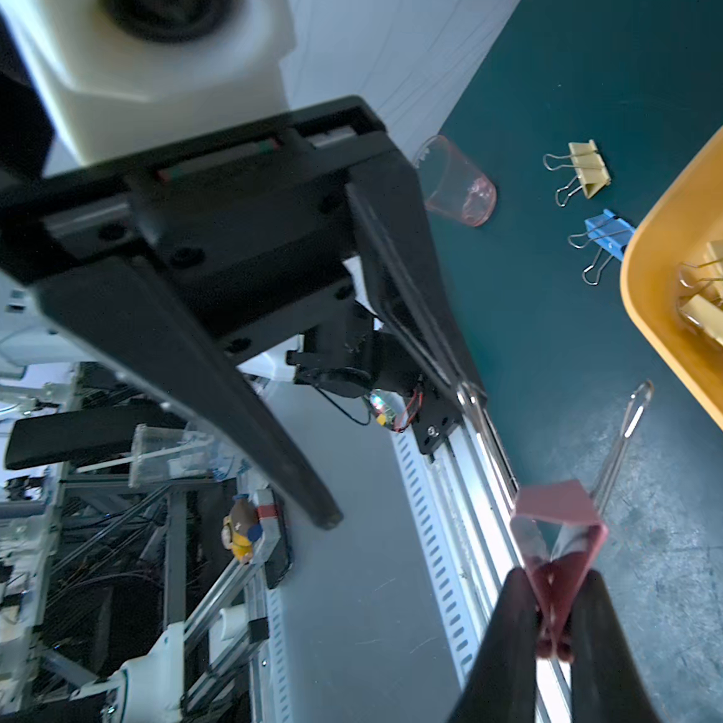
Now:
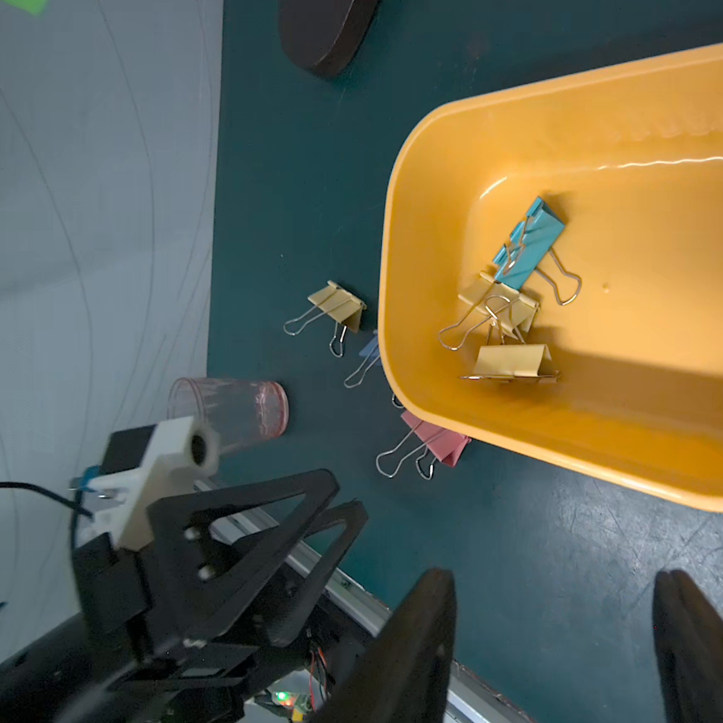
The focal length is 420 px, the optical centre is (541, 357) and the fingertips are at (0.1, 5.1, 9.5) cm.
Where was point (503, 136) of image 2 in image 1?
out of view
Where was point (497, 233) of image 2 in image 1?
out of view
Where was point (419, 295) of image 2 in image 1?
[680, 225]
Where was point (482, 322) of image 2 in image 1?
[716, 279]
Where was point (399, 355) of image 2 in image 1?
[638, 258]
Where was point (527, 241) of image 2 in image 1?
out of view
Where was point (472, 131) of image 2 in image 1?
out of view
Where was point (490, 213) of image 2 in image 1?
out of view
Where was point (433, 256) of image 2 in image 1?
[713, 199]
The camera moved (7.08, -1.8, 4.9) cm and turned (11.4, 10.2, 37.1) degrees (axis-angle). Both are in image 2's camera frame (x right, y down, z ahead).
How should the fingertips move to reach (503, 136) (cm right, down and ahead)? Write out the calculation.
In image 1: out of view, so can't triangulate
Depth by eye: about 24.0 cm
Right of the camera: about -2.2 cm
Down from the camera: about -11.8 cm
Offset = (right, down, depth) - fingertips = (-2.2, -11.8, 24.0) - (0.1, 5.1, 9.5) = (-2.3, -16.9, 14.5) cm
Is that point where the fingertips would close? no
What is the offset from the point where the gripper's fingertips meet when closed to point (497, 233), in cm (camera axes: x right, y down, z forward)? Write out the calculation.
In image 1: out of view, so can't triangulate
Depth by eye: about 29.0 cm
Right of the camera: about -3.1 cm
Down from the camera: about -7.9 cm
Offset = (right, down, depth) - fingertips = (-3.1, -7.9, 29.0) - (0.1, 5.1, 9.5) = (-3.2, -13.0, 19.5) cm
Is that point where the fingertips would close? no
